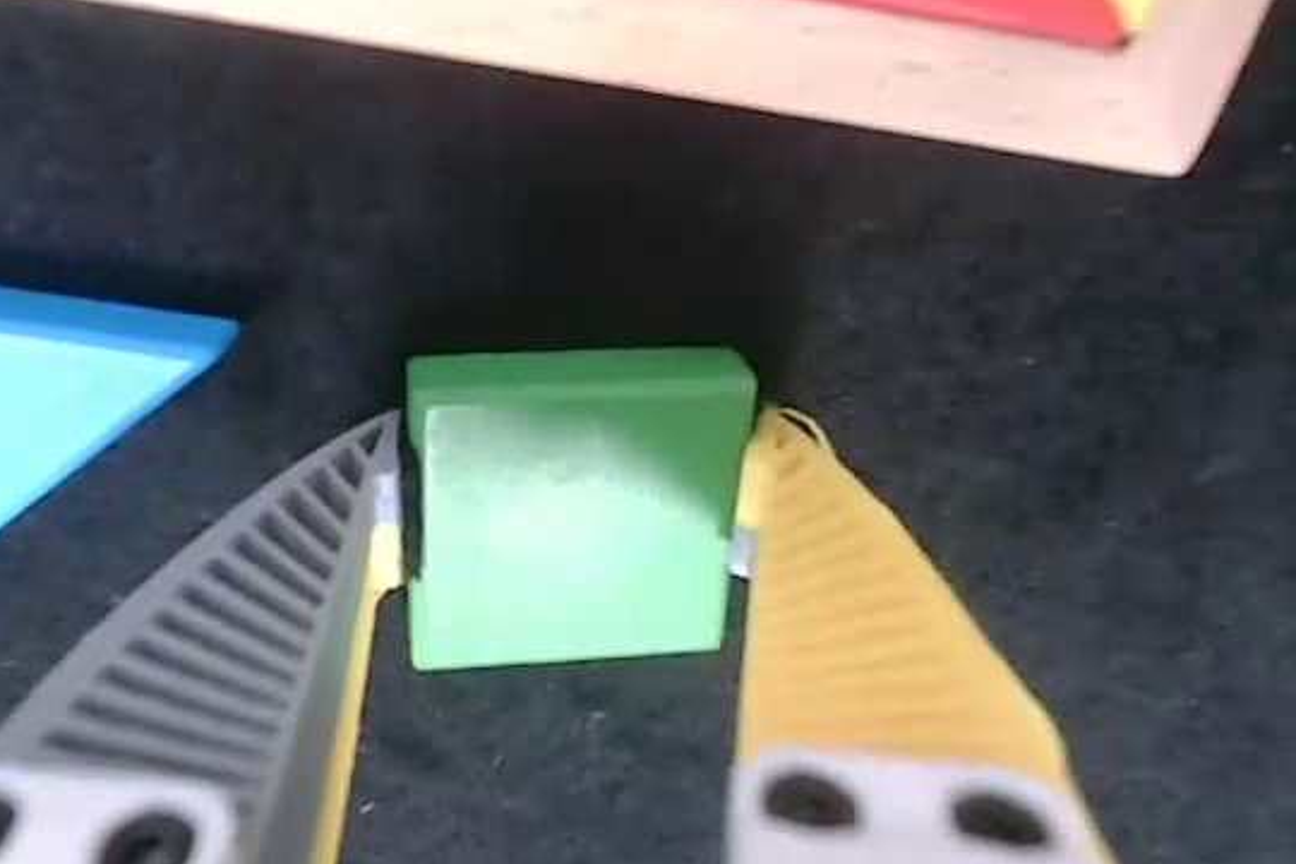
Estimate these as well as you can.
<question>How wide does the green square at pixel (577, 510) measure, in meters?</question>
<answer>0.033 m</answer>
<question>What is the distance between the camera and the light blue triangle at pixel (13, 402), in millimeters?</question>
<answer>109 mm</answer>
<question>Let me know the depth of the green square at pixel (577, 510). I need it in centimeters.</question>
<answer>11.5 cm</answer>
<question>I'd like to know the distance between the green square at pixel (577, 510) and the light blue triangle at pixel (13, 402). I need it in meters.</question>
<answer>0.058 m</answer>
